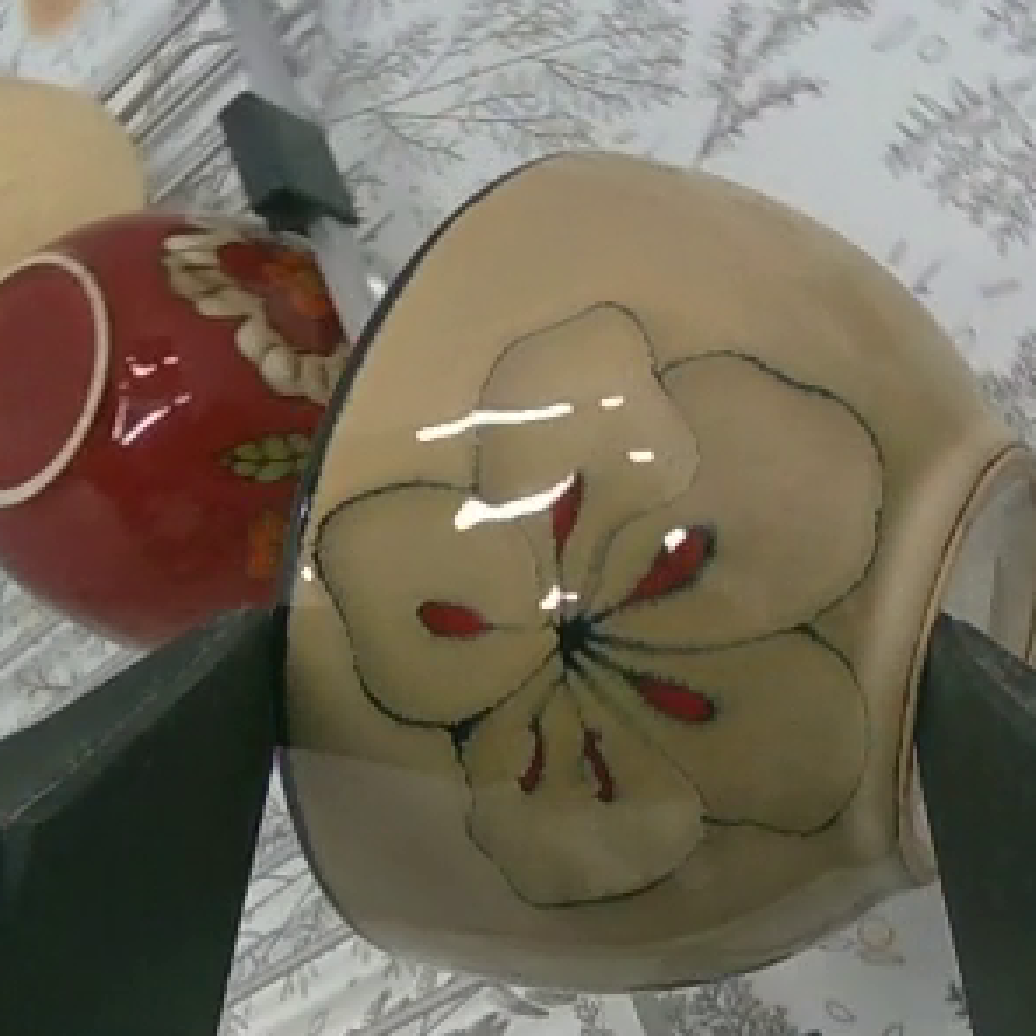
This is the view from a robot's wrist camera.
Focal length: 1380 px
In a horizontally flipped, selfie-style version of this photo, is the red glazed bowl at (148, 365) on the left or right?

right

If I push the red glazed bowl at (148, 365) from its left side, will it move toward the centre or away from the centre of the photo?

toward the centre

